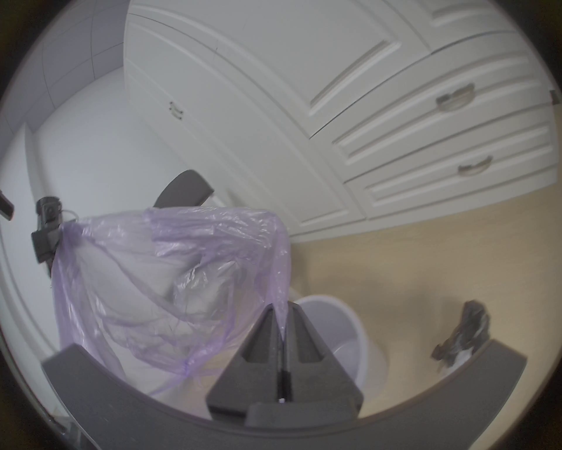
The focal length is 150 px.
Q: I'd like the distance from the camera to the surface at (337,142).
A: 38.8 cm
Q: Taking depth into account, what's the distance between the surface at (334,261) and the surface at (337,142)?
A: 47.3 cm
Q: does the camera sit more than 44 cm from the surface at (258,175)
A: yep
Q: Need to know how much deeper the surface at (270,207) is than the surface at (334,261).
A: 17.4 cm
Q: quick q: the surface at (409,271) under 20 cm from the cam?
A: nope
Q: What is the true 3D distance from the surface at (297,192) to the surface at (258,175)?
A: 19.8 cm
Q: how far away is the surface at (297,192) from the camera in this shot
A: 63.5 cm
